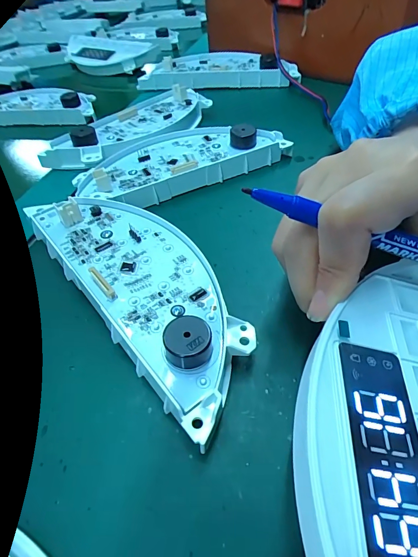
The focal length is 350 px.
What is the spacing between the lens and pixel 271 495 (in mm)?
130

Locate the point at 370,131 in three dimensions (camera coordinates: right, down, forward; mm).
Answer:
(95, -87, 206)

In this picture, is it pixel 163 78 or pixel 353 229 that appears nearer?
pixel 353 229

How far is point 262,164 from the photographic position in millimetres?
283

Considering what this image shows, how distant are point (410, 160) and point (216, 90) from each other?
1.110 ft

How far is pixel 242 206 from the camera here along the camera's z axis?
252mm

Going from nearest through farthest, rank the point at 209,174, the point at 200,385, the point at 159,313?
the point at 200,385 < the point at 159,313 < the point at 209,174

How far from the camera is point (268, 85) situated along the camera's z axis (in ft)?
1.303

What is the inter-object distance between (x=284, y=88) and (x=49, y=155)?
0.872 feet

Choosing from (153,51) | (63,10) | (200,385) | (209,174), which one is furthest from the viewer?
(63,10)

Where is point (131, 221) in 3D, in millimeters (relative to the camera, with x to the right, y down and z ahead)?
(-48, -35, 217)

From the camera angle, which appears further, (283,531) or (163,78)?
(163,78)

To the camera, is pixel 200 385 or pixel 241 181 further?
pixel 241 181

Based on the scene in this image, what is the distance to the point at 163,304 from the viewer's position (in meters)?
0.175

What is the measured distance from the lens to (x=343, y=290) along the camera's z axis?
134 mm

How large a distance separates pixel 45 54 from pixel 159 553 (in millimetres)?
733

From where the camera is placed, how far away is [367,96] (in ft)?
0.715

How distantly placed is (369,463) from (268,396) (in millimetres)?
60

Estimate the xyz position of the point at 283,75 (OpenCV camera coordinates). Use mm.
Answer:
(82, -225, 388)

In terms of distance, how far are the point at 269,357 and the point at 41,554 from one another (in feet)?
0.379

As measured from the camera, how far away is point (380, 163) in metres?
0.135

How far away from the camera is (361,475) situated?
9.7cm

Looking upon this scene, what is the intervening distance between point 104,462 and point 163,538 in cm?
3.6
